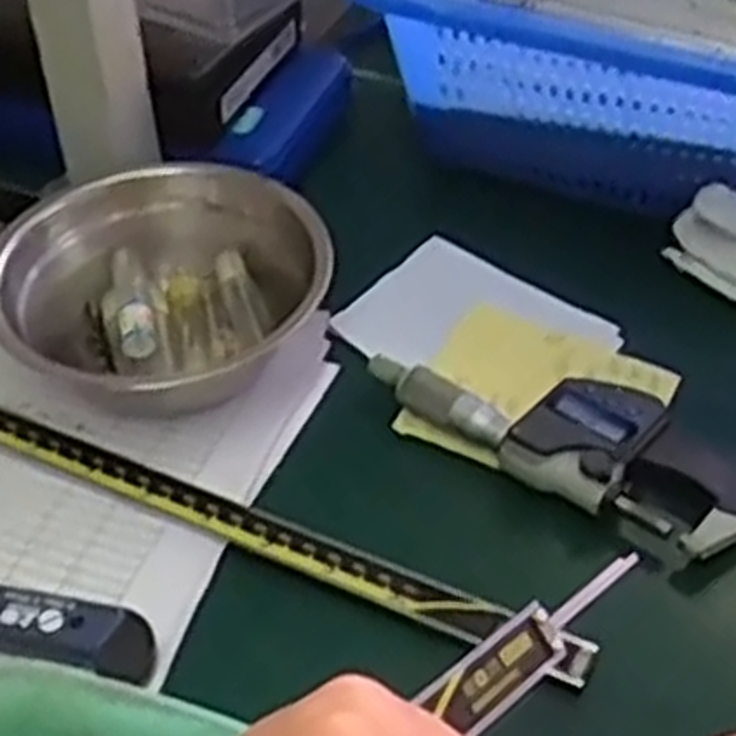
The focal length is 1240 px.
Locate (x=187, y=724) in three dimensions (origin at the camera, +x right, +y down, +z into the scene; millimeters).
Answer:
(-46, 91, 325)

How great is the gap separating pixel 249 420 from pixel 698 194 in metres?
0.215

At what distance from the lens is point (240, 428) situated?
1.609 feet

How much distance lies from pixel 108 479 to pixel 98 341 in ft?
0.247

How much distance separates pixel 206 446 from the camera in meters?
0.485

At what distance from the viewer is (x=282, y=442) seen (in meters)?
0.490

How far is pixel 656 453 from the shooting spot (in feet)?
1.492

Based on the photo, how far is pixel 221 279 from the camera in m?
0.524

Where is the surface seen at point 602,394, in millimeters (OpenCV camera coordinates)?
(90, 10, 470)

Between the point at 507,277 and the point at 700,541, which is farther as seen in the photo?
the point at 507,277

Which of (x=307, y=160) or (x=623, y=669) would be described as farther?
(x=307, y=160)

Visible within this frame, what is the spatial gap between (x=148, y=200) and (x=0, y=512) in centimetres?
13.1

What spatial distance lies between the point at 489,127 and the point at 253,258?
125mm

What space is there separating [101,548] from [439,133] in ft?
0.823

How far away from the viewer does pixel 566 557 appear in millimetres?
453

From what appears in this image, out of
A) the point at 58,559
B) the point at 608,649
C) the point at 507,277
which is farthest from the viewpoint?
the point at 507,277

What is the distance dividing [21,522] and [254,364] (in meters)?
0.106

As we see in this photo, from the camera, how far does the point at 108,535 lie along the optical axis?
18.09 inches

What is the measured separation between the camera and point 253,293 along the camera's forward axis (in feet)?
1.707

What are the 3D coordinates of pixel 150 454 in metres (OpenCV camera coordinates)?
(-0.082, 0.033, 0.484)

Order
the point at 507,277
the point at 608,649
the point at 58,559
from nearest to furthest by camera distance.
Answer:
the point at 608,649
the point at 58,559
the point at 507,277

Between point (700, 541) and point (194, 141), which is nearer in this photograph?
point (700, 541)

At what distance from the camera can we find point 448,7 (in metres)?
0.504
